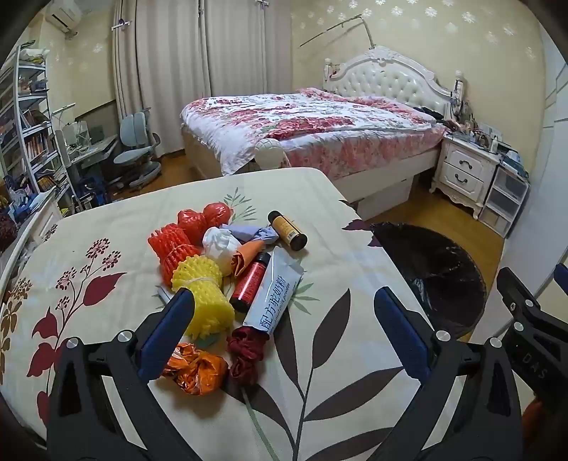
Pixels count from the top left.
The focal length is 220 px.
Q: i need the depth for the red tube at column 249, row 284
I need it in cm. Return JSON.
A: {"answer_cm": 20.4}
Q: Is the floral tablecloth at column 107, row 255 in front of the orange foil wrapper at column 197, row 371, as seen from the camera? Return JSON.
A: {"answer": false}
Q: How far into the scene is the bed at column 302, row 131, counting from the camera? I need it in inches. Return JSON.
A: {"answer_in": 29.5}
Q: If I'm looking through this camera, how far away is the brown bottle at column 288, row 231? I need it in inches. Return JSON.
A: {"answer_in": 10.4}
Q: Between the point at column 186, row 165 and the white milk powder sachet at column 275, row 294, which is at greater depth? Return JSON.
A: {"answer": "point at column 186, row 165"}
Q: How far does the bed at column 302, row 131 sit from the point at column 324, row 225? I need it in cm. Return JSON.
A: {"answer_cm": 56.5}
